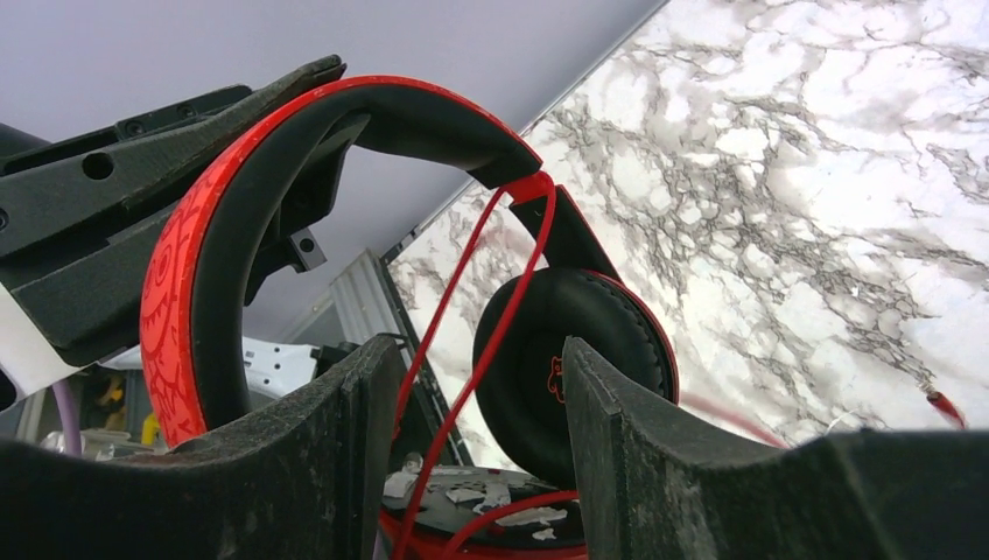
Which of the black ear cup at (575, 306) or the headphones at (383, 113) would a right-to-left scan of the image pass over first? -> The black ear cup.
In Hebrew reading order, which of the black ear cup at (575, 306) or the headphones at (383, 113) would be read first? -> The black ear cup.
